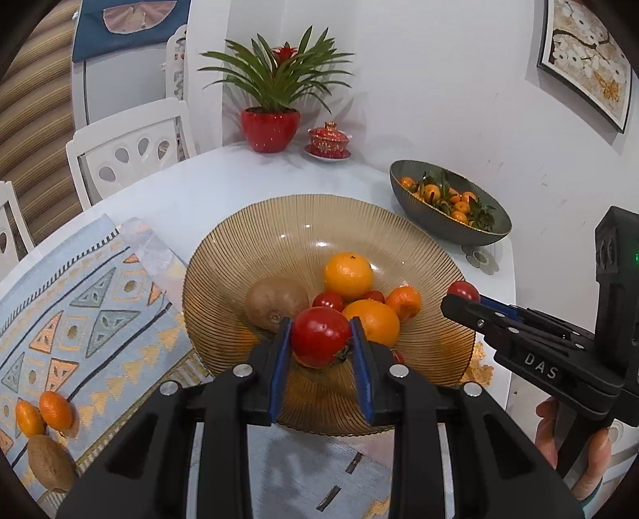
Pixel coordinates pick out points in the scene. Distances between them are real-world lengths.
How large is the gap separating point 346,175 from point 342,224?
28.2 centimetres

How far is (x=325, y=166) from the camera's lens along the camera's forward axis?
1.884ft

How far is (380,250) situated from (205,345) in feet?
0.757

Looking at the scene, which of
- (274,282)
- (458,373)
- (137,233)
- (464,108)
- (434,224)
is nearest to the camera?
(458,373)

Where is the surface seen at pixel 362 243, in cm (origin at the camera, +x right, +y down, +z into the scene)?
(5.5, -2.7, 31.4)

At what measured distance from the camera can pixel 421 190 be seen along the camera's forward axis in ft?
1.340

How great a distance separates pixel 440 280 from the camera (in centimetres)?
25.5

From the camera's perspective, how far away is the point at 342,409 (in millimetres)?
171

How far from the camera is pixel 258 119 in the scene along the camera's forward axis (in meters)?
0.505

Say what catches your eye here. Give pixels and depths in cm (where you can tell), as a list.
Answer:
- kiwi [50,463]
- ribbed amber glass bowl [224,272]
- red lidded cup [330,140]: 52.7 cm
- potted plant [270,130]: 52.9 cm
- patterned mat [100,319]
- red tomato [320,337]: 10.4 cm

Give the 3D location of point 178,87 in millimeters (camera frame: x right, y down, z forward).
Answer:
(-473, -592, 564)

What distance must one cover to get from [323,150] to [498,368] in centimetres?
56.0

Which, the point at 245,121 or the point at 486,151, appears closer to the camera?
the point at 486,151

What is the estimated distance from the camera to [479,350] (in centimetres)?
24.0

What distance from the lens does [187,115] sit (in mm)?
539

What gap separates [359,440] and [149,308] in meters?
0.242

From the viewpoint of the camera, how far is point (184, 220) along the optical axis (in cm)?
34.9
